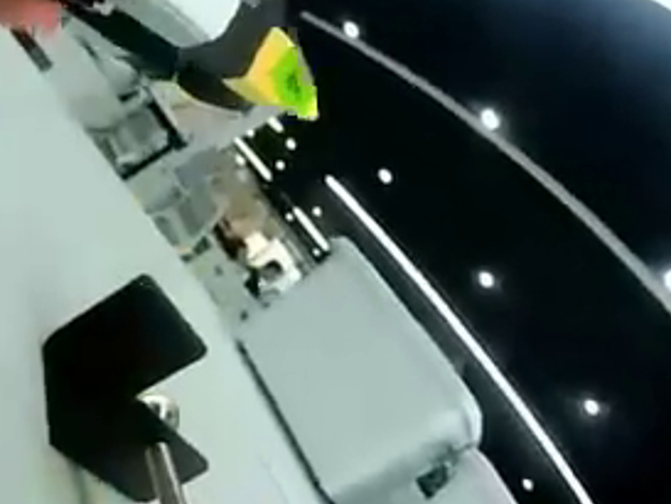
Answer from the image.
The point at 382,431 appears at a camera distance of 763 millimetres.
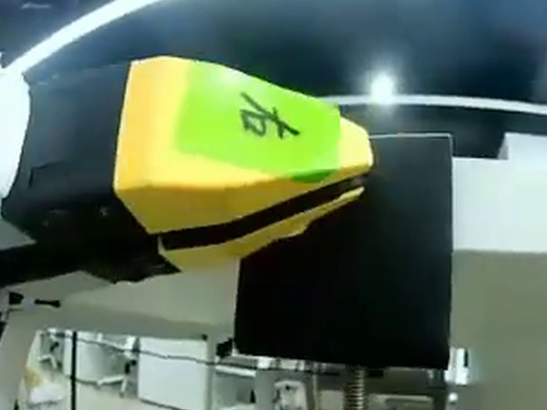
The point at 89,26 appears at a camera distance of 2342 millimetres.
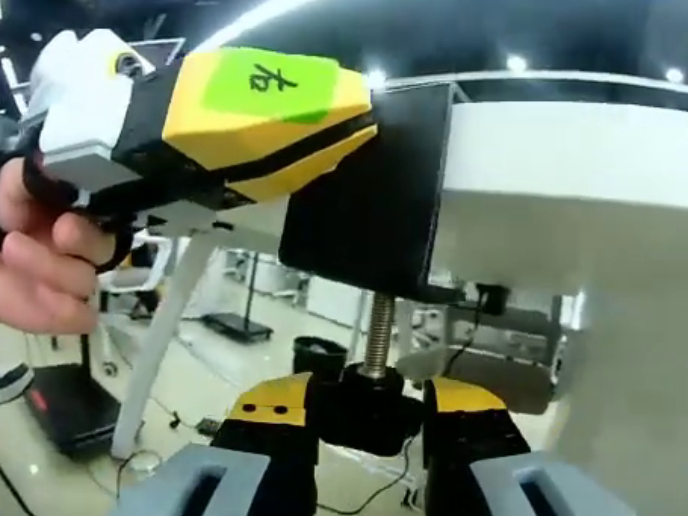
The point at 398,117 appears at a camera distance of 75 millimetres.
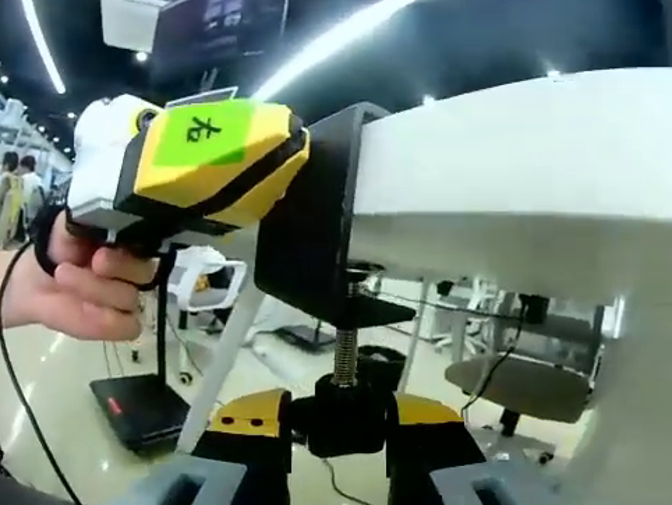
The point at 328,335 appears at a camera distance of 2266 millimetres.
